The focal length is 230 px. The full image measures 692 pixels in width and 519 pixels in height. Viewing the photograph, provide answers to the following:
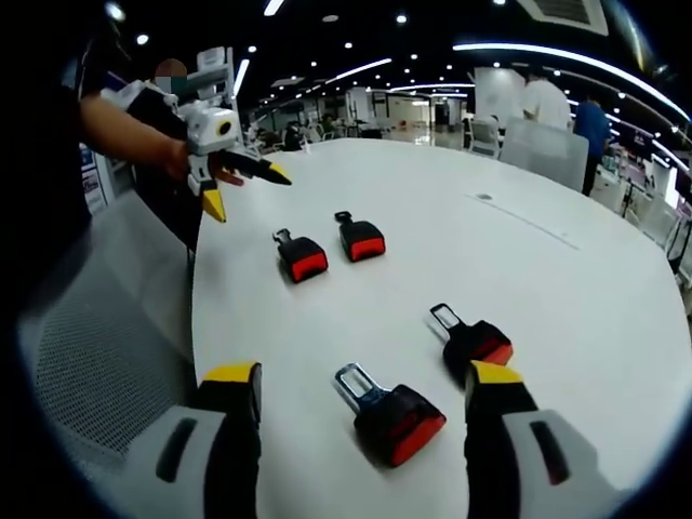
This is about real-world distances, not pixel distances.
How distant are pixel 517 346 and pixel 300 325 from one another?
0.719 feet

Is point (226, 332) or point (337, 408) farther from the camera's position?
point (226, 332)

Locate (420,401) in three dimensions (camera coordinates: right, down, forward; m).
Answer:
(0.042, 0.088, 0.123)

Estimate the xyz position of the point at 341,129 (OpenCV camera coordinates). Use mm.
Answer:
(-347, -3514, 5179)

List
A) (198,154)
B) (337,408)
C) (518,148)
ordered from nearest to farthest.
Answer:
1. (337,408)
2. (198,154)
3. (518,148)

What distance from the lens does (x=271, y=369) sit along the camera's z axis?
180mm

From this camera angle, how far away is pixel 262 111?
5139 mm

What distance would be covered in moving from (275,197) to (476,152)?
111.13 inches

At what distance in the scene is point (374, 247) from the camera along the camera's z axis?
0.292 m

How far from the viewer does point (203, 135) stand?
0.224 meters

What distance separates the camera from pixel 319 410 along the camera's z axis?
0.488ft

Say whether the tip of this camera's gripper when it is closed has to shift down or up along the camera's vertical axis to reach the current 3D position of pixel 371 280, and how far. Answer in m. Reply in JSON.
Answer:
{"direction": "up", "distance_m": 0.043}

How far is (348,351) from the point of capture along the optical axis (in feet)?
0.632

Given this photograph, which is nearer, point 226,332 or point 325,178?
point 226,332

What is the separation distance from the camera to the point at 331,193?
53.4cm

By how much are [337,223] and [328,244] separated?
70 mm

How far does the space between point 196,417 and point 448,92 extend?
23.048ft

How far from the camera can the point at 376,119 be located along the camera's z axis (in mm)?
5376

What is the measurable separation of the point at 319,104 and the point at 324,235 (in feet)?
22.263

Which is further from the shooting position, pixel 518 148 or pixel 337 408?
pixel 518 148

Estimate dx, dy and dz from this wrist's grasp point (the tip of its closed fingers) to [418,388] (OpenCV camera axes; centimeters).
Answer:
(4.7, 3.7, 3.2)

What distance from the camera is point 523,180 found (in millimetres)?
630

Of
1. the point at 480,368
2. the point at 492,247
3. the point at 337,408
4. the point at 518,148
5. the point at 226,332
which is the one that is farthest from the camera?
the point at 518,148

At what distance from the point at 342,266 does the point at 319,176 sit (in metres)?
0.483

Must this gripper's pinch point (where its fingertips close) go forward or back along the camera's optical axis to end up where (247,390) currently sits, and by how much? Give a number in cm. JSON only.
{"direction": "back", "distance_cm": 6.2}

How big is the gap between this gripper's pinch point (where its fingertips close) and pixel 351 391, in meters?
0.046

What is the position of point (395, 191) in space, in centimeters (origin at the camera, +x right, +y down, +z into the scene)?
(9.5, -17.0, 51.0)
